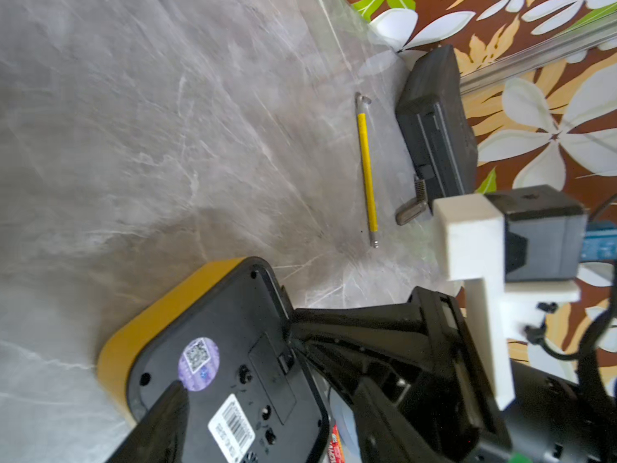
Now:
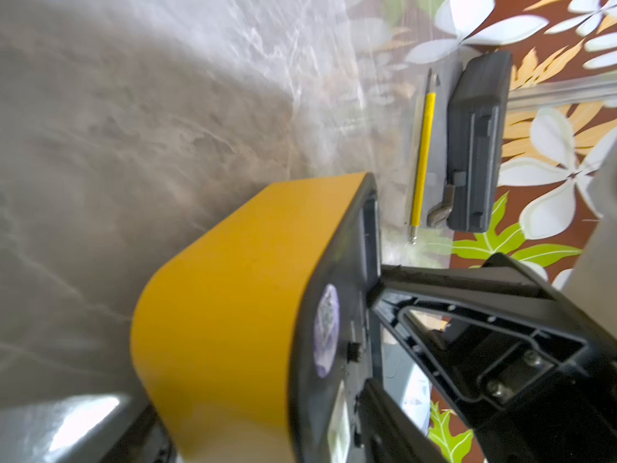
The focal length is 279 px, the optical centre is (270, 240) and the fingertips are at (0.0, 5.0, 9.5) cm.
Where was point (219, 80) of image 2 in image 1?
[118, 196]
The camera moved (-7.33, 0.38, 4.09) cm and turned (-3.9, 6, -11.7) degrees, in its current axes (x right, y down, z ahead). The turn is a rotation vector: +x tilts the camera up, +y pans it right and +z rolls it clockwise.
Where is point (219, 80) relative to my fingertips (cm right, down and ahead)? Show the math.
In image 1: (118, 196)
Lens distortion: small
Corrected for the turn = (118, 196) rotated by (3.9, -6, 11.7) degrees = (90, 137)
Shift in x = 90 - 219 = -129 px
Pixels from centre = 90 - 270 = -180 px
Depth = (focal length * move right - pixels from centre * move ahead) / shift = (279 * (-7.33) - (-180) * 4.09) / (-129) = (-2045.07 - (-736.2)) / (-129) = -1308.87 / (-129) = 10.1 cm
Right of the camera: about -1.9 cm
Down from the camera: about -5.4 cm
Offset = (right, down, depth) - fingertips = (-1.9, -5.4, 10.1) - (0.0, 5.0, 9.5) = (-1.9, -10.4, 0.6) cm
Is that point where the fingertips would close? no
